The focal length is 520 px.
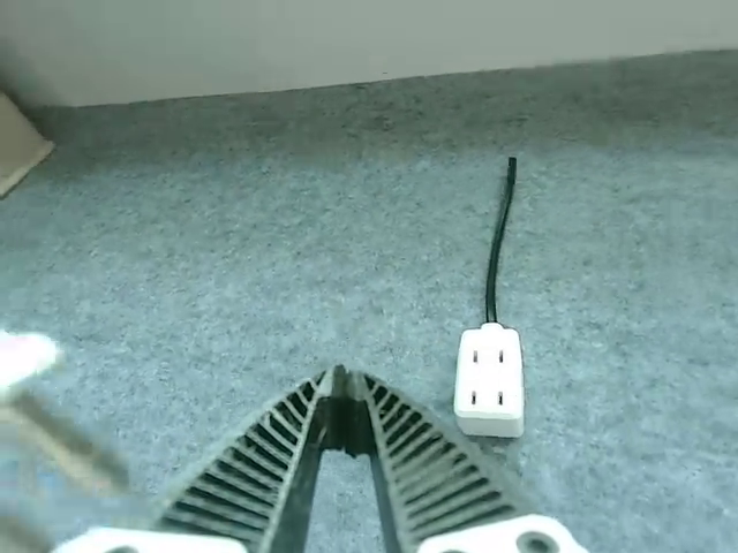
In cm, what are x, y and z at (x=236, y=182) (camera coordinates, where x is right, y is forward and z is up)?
(-11.4, 40.6, 7.4)

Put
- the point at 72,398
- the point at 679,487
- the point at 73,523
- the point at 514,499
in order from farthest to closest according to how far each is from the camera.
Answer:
the point at 72,398, the point at 73,523, the point at 679,487, the point at 514,499

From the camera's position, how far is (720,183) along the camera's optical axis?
0.979 feet

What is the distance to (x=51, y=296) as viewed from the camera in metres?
0.369

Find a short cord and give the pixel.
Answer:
(496, 245)

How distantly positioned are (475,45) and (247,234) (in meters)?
0.238

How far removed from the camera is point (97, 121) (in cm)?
52.7

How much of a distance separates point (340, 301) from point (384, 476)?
0.219 m

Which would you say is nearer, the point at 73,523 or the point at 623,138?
the point at 73,523

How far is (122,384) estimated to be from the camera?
0.304 meters

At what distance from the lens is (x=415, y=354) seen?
274mm

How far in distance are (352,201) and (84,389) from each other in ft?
0.664

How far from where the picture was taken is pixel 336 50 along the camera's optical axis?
0.457 m

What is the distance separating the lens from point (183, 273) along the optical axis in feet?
1.156

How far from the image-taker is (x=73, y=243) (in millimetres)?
403

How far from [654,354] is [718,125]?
0.579 feet

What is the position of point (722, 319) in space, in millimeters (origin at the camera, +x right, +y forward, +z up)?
(161, 248, -20)

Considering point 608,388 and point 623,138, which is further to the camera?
point 623,138
